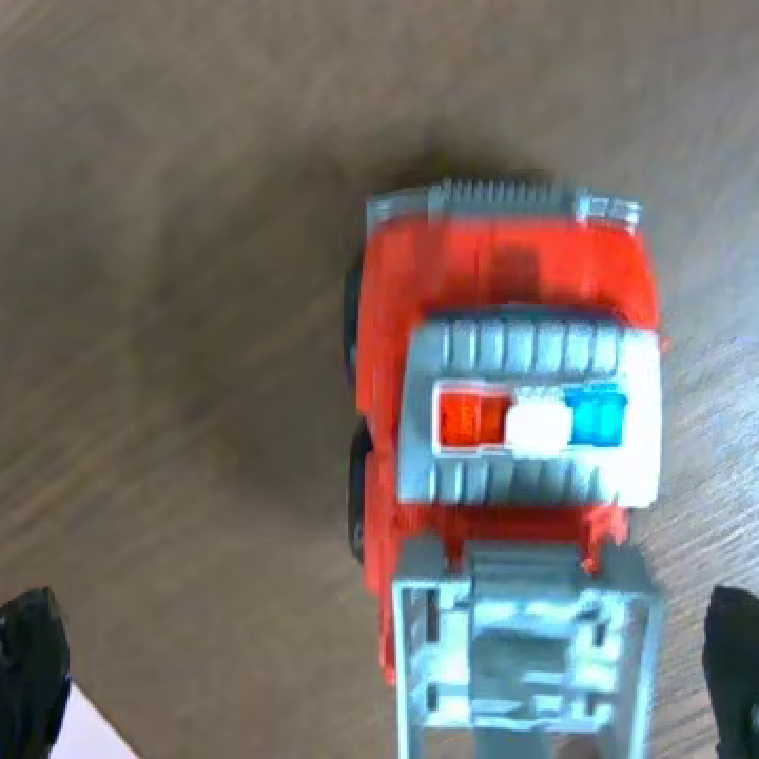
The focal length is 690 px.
Sideways move to line up with the red toy fire truck, please. Measure in cm. Count right as positive. -> +2.1
What's the approach-axis offset to the red toy fire truck from the fingertips (cm)? -> 1.7
I'm the arm. In my wrist camera, how far is the red toy fire truck above or below where I'm pointing (cm)? Use signs: + is up. -> +2.3
